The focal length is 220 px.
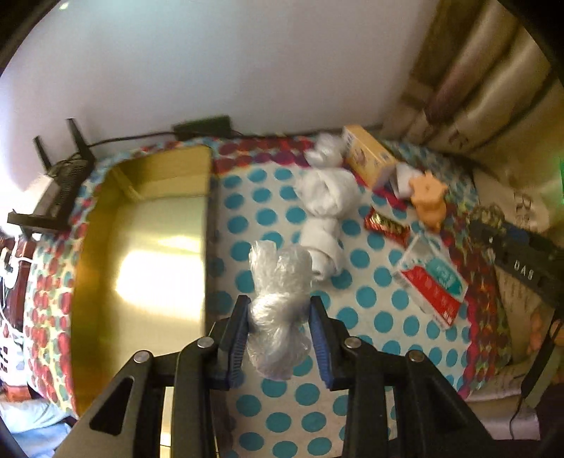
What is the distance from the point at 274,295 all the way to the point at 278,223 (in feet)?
0.48

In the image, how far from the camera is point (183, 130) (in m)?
0.30

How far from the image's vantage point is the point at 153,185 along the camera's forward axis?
26.0cm

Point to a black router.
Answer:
(60,183)

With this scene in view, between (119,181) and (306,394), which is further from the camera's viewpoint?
(119,181)

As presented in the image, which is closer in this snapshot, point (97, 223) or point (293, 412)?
point (293, 412)

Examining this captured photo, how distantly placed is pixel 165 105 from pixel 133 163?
0.390 feet

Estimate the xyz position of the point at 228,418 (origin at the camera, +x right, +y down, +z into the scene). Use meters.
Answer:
(-0.047, 0.167, 0.152)

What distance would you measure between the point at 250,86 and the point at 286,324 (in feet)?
1.03

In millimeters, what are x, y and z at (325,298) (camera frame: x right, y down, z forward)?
(47, 56, 211)

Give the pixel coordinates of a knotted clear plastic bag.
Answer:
(279,307)

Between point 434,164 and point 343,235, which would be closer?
point 343,235

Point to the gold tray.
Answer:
(141, 247)

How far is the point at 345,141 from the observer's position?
276 mm

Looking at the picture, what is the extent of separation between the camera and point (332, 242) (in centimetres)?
19.8

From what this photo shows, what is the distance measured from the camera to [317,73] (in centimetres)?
24.0

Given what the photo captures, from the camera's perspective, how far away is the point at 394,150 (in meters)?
0.32

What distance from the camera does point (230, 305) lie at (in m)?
0.20

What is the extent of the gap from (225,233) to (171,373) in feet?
0.61

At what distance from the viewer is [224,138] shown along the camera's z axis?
1.018 ft
